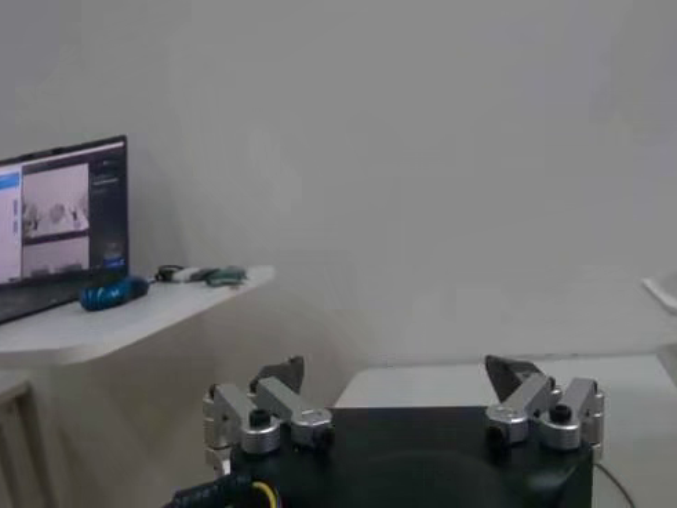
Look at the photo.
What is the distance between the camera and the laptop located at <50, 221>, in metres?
0.810
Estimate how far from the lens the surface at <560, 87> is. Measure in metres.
0.629
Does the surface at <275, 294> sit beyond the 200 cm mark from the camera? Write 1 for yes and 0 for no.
0
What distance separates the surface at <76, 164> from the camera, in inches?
31.8
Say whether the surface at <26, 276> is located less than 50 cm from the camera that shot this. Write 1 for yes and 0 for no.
0
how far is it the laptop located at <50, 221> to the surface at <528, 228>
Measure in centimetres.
79.6
